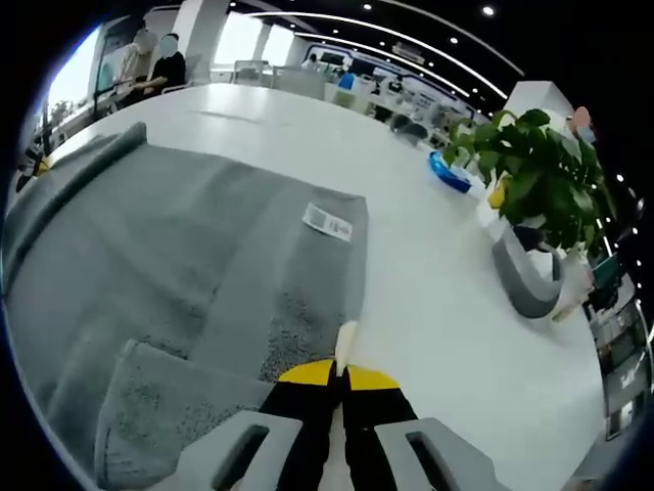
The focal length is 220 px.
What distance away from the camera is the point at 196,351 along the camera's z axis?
0.311 ft

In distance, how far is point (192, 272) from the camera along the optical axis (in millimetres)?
125

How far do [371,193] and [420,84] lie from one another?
20.249 feet

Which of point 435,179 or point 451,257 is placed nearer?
point 451,257

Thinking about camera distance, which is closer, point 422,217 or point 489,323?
point 489,323

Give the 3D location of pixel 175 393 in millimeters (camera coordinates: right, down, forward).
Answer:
(-85, 71, 75)

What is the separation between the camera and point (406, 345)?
144 millimetres

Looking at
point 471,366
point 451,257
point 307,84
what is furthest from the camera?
point 307,84

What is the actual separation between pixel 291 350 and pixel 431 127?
2.914m

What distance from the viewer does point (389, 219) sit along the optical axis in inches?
9.75

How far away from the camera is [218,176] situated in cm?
19.7

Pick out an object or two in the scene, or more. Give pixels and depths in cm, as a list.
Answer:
- grey towel (174, 277): 11.7 cm

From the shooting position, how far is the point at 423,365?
0.136 m

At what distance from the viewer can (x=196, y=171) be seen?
19.4 centimetres

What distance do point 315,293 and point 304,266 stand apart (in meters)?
0.023

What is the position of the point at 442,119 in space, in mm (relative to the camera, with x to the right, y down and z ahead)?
(1538, -2015, 2303)

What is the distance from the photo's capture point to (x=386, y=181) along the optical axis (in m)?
0.325

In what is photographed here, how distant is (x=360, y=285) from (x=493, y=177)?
35.1cm
